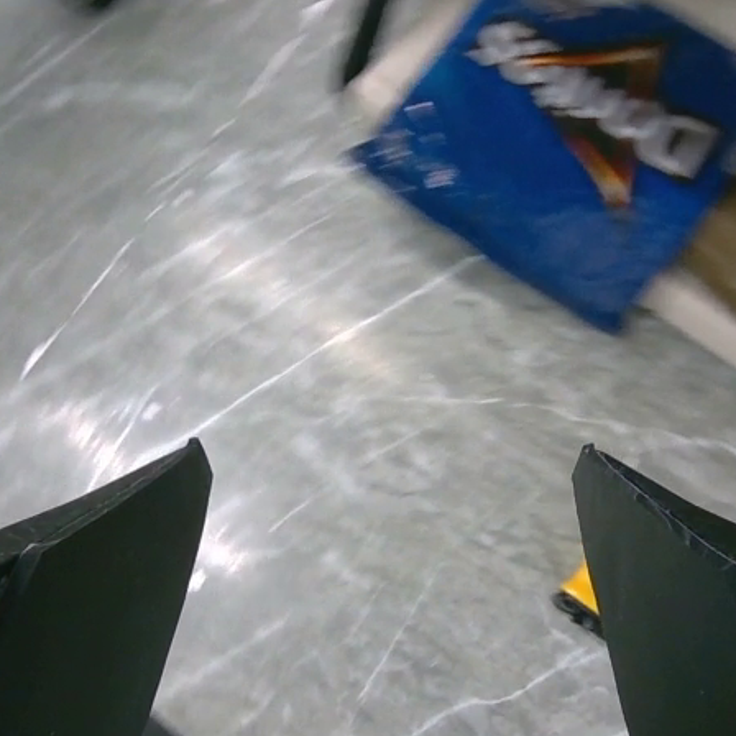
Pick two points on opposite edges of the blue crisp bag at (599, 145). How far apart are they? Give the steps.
True size ~ 16.6 cm
Endpoints: (450, 45), (702, 215)
Size in pixels = sqrt((702 - 450)**2 + (215 - 45)**2) = 304 px
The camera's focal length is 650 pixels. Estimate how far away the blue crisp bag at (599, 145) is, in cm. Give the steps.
Distance = focal length * true size / size in pixels = 650 * 16.6 / 304 = 35.5 cm
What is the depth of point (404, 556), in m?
0.374
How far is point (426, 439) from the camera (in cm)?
38.5
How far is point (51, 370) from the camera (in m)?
0.409
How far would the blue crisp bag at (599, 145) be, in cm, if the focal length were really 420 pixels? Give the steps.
Distance = focal length * true size / size in pixels = 420 * 16.6 / 304 = 22.9 cm
